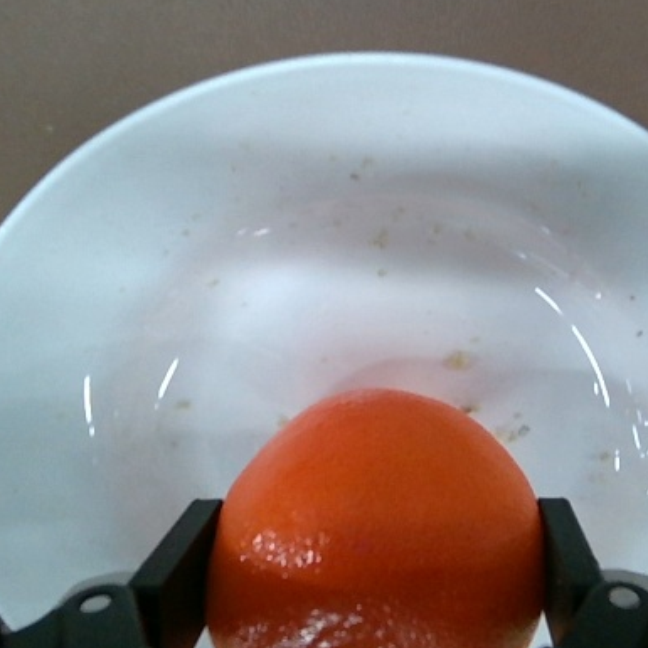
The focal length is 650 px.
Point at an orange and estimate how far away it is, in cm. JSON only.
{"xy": [379, 539], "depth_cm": 11.6}
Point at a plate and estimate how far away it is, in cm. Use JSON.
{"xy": [298, 231], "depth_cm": 17.5}
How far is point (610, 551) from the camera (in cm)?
21.5
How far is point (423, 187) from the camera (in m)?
0.17
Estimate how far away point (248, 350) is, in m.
0.18
